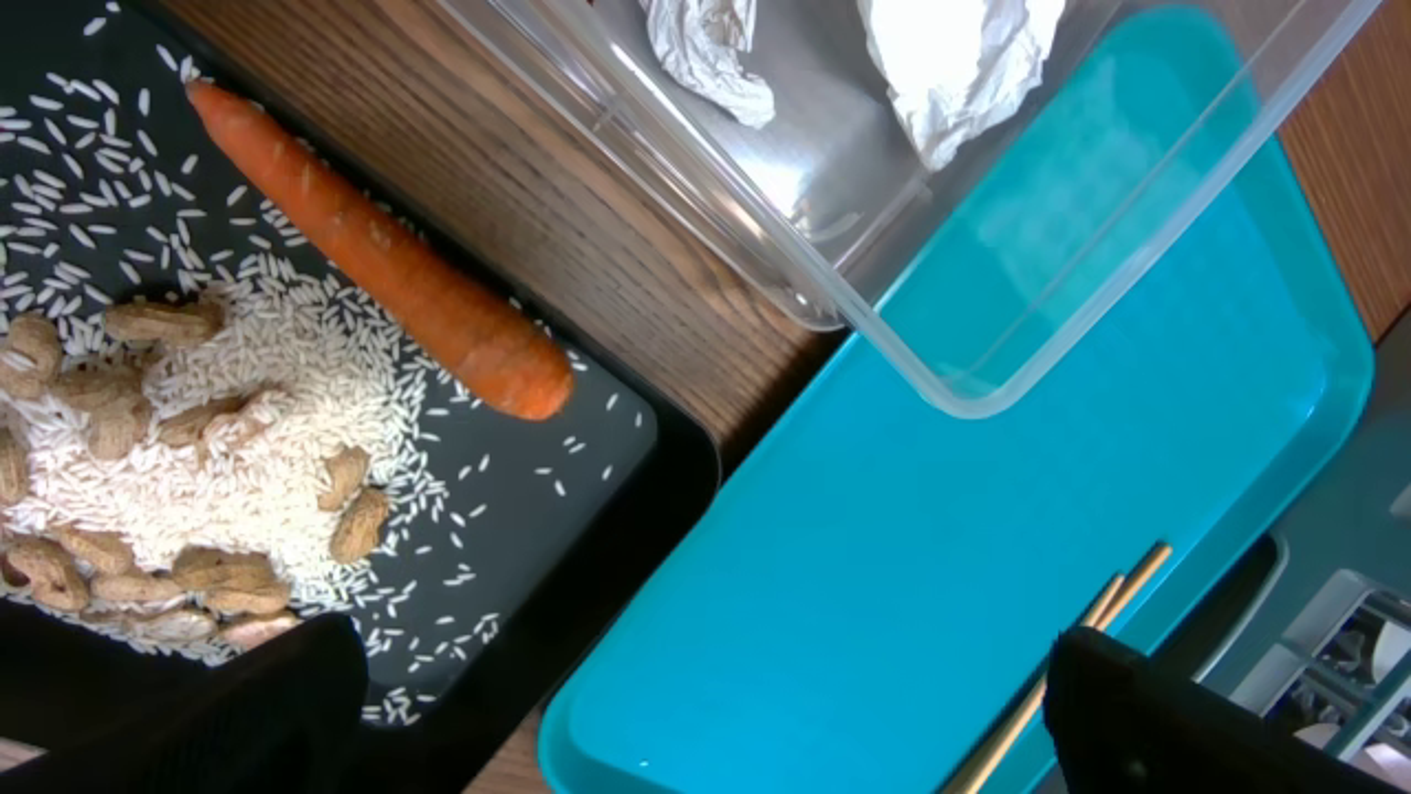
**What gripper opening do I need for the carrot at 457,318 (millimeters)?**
~20 mm.

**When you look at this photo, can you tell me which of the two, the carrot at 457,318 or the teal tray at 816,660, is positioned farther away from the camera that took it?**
The teal tray.

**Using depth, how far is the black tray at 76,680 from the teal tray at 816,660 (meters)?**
~0.280 m.

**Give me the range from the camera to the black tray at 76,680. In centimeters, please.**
~22.5 cm.

